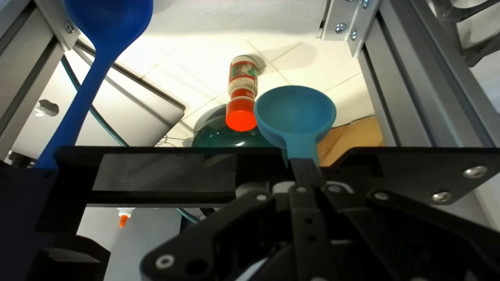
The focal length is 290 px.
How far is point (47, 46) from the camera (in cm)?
30.9
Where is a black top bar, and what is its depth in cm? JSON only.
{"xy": [164, 171], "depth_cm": 18.9}
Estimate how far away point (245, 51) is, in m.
0.428
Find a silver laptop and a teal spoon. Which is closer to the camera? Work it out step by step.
Silver laptop: pixel (136, 105), depth ~ 51.2 cm
Teal spoon: pixel (295, 109), depth ~ 22.6 cm
Compare the depths: 22.6 < 51.2
Closer: teal spoon
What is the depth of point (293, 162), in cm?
15.9
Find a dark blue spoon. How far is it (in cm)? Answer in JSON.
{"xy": [109, 23], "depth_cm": 29.7}
